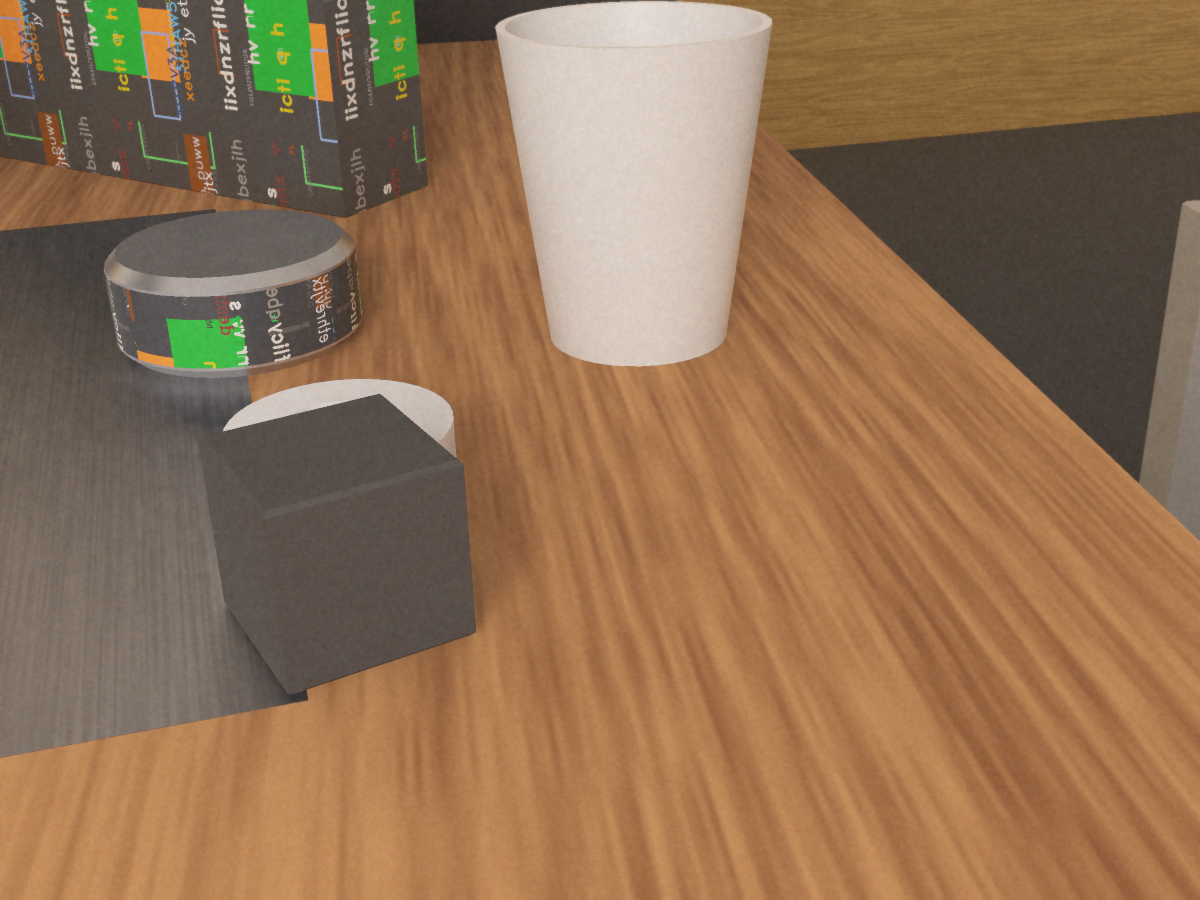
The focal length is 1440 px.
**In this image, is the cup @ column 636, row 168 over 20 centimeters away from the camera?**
yes

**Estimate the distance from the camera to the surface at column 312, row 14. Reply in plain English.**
About 60.7 centimeters.

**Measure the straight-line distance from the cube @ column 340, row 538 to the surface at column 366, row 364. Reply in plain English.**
It comes to 18.9 centimeters.

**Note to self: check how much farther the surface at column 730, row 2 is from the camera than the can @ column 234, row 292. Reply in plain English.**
It's 347.7 centimeters farther away.

